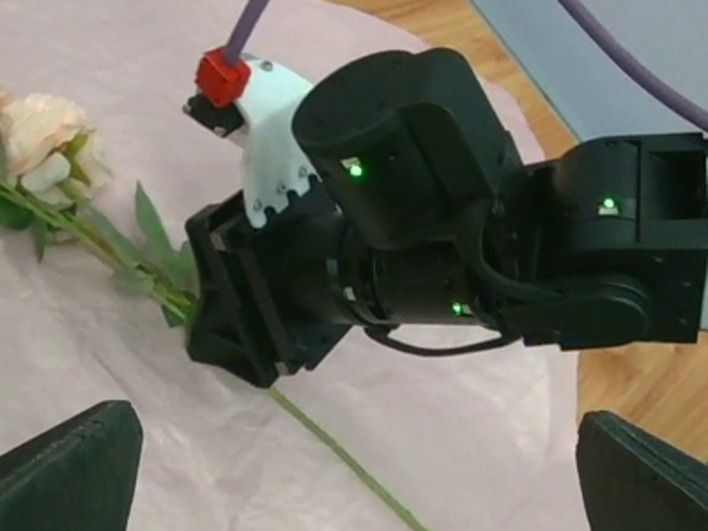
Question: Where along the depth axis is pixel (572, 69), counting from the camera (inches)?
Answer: Roughly 33.4 inches

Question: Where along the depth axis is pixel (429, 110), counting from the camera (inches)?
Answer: Roughly 10.8 inches

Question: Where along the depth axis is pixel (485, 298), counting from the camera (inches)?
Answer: Roughly 12.3 inches

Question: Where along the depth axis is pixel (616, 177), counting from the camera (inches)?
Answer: Roughly 11.8 inches

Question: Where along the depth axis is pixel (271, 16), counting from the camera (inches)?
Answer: Roughly 25.5 inches

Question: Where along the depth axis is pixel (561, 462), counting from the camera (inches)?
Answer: Roughly 22.0 inches

